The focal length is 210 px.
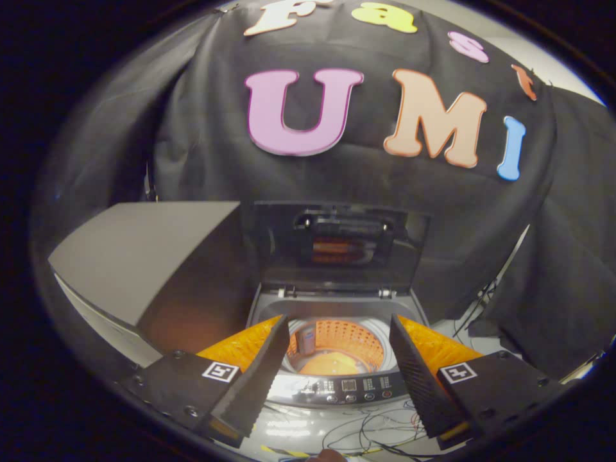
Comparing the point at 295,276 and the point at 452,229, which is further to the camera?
the point at 452,229

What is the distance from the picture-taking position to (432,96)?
0.37 metres

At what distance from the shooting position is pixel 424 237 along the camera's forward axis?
0.39 m

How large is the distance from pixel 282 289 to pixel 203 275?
24.9cm

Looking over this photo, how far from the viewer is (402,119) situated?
420 millimetres

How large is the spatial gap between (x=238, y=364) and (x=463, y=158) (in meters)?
0.69

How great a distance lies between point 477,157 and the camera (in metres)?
0.45

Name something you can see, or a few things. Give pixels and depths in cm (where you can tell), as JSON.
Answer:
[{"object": "small top-loading washing machine", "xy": [342, 304], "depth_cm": 42.3}, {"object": "large grey box", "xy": [143, 256]}, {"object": "round drum", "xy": [337, 350]}, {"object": "control panel", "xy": [348, 387], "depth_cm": 24.1}]

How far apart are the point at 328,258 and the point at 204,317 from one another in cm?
27.8

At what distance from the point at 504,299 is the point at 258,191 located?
4.579 feet

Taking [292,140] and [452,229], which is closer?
[292,140]

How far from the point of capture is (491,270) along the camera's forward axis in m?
0.68

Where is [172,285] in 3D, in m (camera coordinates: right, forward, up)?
(-0.138, 0.171, -0.058)

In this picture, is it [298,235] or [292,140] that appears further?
[292,140]

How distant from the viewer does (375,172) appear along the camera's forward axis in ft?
1.71

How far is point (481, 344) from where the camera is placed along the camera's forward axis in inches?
29.97

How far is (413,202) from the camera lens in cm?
55.1

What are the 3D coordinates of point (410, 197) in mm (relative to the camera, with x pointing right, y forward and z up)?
(289, 546, 113)
